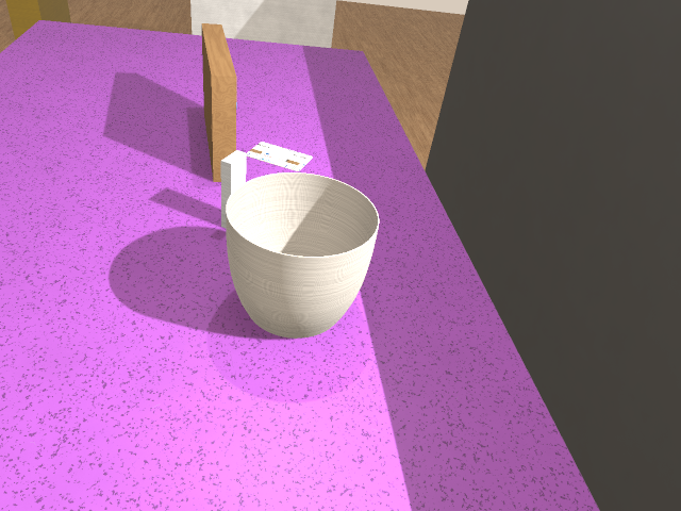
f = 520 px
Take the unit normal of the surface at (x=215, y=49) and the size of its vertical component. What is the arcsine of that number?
90°
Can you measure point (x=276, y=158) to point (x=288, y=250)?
250 millimetres
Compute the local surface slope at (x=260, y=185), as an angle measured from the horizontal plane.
90°
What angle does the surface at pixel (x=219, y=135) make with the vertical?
0°
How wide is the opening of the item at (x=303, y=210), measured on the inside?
131 millimetres
